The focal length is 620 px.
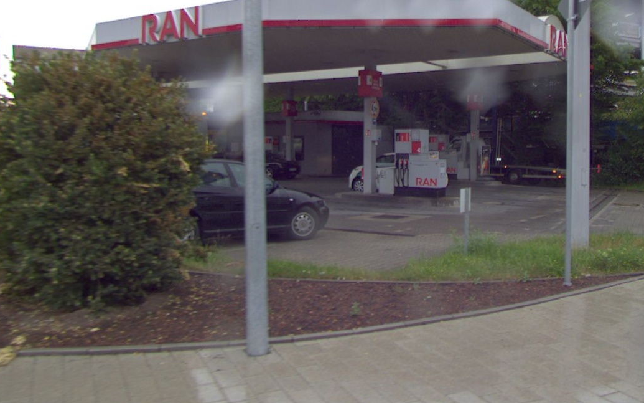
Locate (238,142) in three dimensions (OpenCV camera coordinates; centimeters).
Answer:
(-548, -382, 4149)

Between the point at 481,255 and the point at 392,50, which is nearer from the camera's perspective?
the point at 481,255

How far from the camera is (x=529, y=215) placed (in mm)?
15033

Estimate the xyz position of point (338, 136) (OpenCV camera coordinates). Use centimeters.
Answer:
(112, -393, 3831)

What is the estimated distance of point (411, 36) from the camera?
17.3 meters

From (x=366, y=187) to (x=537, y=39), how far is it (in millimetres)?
6886

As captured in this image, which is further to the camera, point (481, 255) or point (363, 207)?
point (363, 207)

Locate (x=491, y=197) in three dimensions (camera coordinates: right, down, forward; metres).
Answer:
(5.53, -0.11, 19.69)

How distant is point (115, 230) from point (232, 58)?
1762 centimetres

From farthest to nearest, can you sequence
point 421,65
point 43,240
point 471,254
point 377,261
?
point 421,65, point 377,261, point 471,254, point 43,240

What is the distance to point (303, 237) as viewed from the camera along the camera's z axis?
11.2 m

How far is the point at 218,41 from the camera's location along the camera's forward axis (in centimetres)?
1835

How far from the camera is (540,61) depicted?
73.3 feet

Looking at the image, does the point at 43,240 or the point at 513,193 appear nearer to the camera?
the point at 43,240

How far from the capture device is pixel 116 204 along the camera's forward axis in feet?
17.9

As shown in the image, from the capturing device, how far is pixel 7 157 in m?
6.20

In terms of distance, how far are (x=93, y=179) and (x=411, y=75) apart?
22809 mm

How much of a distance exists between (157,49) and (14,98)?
49.5 ft

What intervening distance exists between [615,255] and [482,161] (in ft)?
63.8

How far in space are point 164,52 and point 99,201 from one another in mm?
16486

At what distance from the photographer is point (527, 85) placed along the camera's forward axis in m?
29.2

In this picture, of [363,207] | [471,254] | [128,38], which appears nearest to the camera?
[471,254]

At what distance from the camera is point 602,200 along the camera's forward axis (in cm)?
1902
